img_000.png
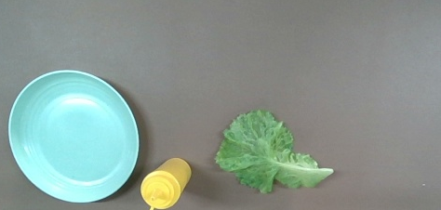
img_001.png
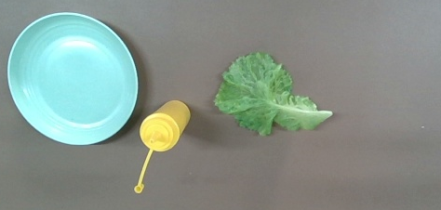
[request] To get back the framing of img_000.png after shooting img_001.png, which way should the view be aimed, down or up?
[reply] Up.
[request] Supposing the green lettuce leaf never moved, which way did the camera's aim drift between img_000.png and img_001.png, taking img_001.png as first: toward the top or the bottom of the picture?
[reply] The top.
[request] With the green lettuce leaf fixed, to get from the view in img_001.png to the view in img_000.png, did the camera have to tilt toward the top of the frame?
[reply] Yes.
